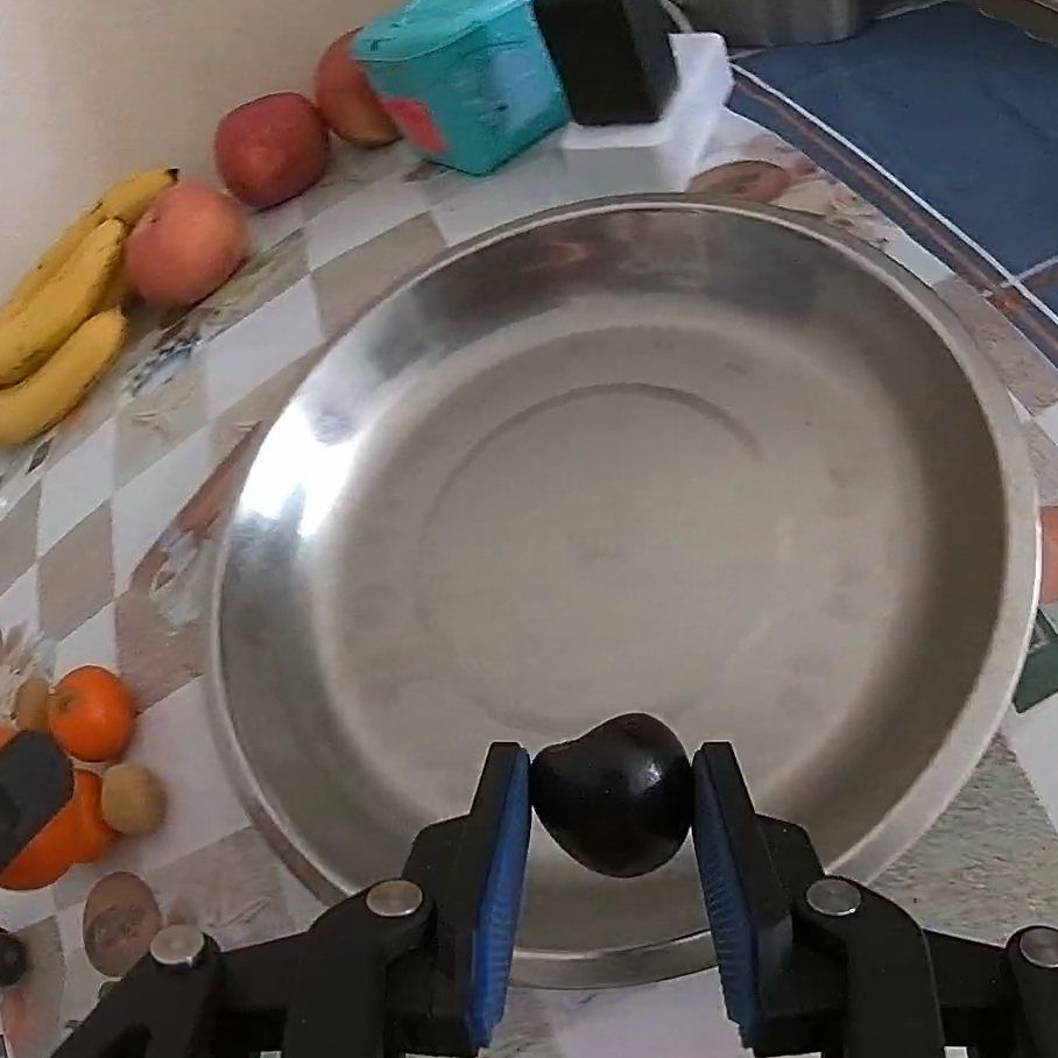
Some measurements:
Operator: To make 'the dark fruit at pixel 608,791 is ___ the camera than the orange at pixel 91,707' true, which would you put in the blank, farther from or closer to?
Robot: closer to
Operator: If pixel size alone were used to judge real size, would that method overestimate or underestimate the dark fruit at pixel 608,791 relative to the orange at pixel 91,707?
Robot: overestimate
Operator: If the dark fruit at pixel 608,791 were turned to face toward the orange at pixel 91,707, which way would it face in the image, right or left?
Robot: left
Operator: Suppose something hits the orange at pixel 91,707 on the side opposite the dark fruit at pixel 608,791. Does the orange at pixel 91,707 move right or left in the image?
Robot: right
